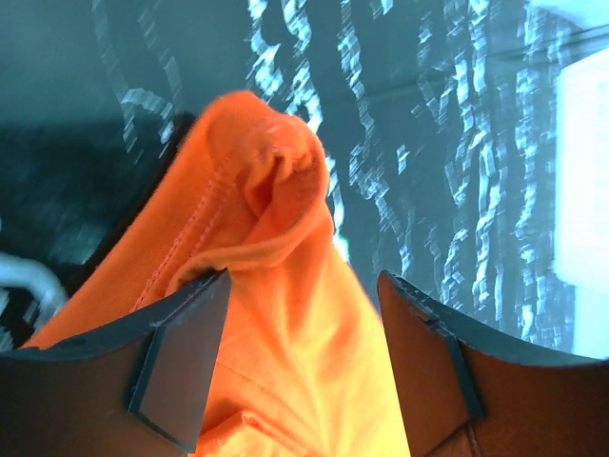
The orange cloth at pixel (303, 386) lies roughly 5.7 cm from the fingertips.
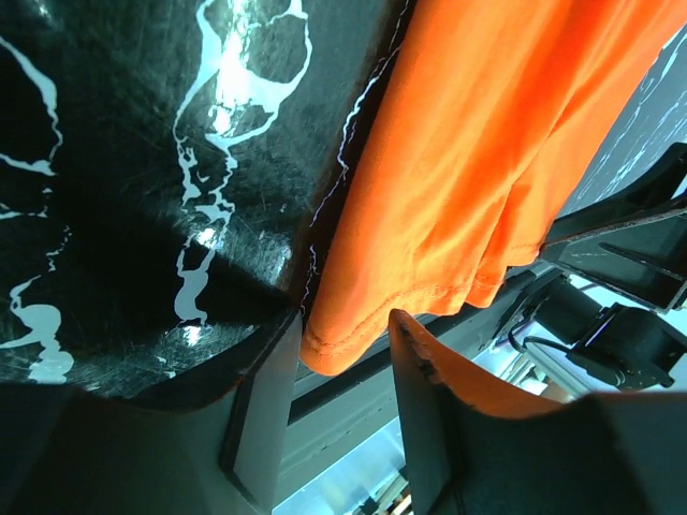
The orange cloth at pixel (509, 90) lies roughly 9.9 cm from the fingertips.
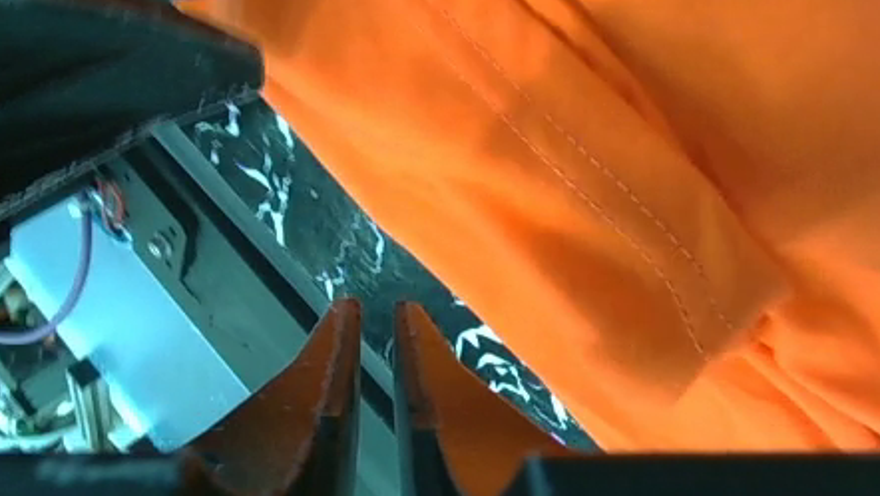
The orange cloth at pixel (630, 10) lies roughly 7.5 cm from the fingertips.
